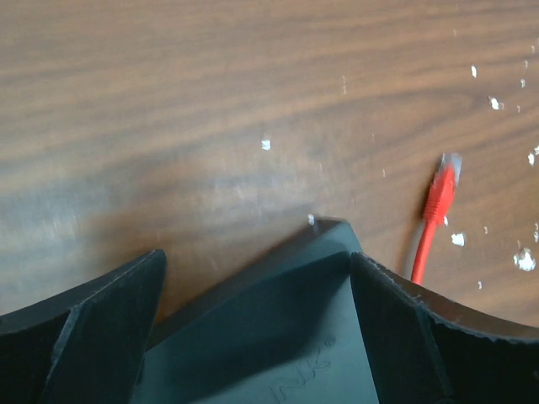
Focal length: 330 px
<question>What's the remaining forward stroke to the loose red plug at column 438, row 189 (cm)? Just the number.</question>
<answer>5.3</answer>
<question>How far are the gripper fingertips from the switch at column 278, row 337 (cm)? Just the number.</question>
<answer>3.5</answer>
<question>State the lateral offset of the loose red plug at column 438, row 189 with respect to the gripper tips. Use cm. Just the number. Use signs: + is right.</question>
<answer>10.5</answer>
